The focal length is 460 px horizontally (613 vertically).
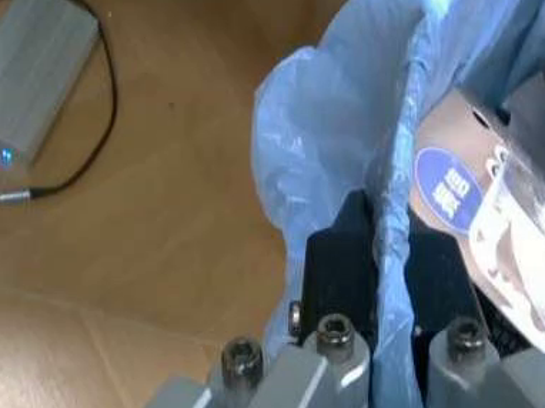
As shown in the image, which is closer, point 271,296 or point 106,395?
point 106,395

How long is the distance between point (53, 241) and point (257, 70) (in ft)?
1.620

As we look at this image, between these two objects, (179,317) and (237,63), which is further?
(237,63)

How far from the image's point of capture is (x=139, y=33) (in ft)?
3.371

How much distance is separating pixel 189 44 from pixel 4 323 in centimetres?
53.3

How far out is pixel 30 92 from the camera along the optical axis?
0.890 metres

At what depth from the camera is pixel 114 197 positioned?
91.4 cm

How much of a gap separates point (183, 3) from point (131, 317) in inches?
21.01

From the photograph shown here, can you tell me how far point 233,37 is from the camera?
3.579 feet

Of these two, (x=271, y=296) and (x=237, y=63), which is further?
(x=237, y=63)

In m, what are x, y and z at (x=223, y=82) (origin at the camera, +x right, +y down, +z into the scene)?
(-0.100, -0.200, 1.051)

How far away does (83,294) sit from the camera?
2.792ft

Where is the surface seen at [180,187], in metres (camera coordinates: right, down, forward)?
(-0.174, -0.024, 0.953)

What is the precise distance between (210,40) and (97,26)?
228mm

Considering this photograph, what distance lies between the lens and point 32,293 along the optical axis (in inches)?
32.69

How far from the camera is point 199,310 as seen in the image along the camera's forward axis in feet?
2.929

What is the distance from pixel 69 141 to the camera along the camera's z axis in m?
0.922
